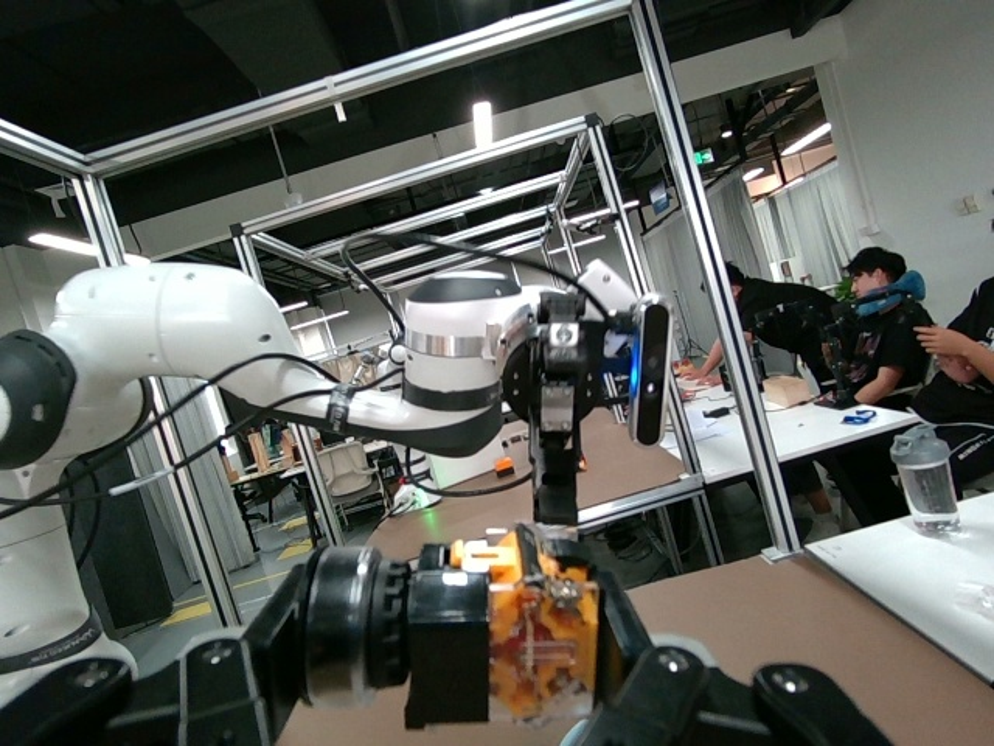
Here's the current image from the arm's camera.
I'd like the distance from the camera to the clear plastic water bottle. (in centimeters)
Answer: Approx. 112.6 centimetres.
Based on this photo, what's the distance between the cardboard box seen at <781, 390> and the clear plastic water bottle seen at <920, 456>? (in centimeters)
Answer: Approx. 152.6 centimetres.
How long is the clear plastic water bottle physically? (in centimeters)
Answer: Approx. 20.5 centimetres.
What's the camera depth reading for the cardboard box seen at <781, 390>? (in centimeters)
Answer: Approx. 259.1 centimetres.
